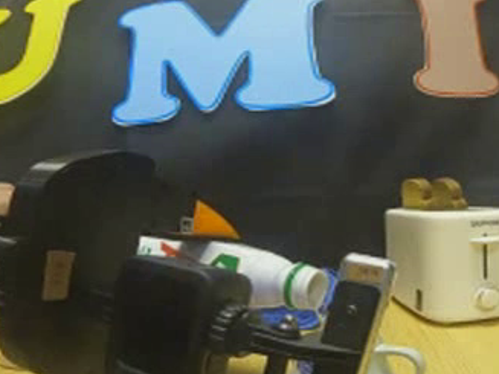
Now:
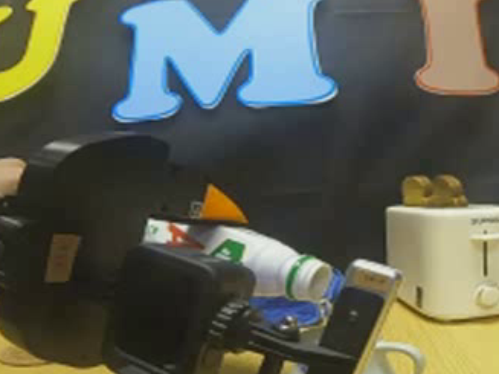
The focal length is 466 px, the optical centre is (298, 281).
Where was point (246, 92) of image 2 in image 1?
[244, 95]
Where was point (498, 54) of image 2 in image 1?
[496, 56]
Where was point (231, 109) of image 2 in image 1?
[229, 112]
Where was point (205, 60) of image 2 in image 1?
[204, 63]
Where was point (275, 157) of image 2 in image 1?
[273, 160]
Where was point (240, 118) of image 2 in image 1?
[239, 121]
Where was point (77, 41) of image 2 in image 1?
[75, 44]
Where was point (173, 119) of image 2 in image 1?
[171, 122]
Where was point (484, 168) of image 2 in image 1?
[483, 171]
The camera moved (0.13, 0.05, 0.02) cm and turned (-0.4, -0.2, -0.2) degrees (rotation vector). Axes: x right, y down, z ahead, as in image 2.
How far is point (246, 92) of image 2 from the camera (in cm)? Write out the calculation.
In image 1: (244, 95)
Lens distortion: too large to triangulate
Estimated depth ≈ 68.7 cm
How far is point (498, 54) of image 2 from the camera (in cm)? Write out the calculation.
In image 1: (496, 56)
Lens distortion: too large to triangulate
Estimated depth ≈ 67.7 cm
